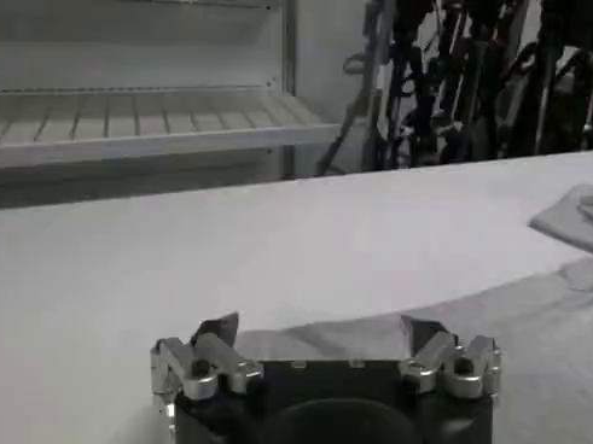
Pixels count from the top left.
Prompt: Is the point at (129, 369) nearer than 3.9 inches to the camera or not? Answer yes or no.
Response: No

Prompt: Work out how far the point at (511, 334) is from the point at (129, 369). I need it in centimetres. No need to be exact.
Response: Approximately 25 centimetres

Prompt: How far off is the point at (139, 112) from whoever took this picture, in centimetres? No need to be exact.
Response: Approximately 89 centimetres

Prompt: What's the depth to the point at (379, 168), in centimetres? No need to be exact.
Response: Approximately 109 centimetres

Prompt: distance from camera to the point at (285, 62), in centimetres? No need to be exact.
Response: Approximately 113 centimetres

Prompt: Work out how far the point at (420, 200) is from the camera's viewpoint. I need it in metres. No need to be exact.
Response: Approximately 0.45 metres

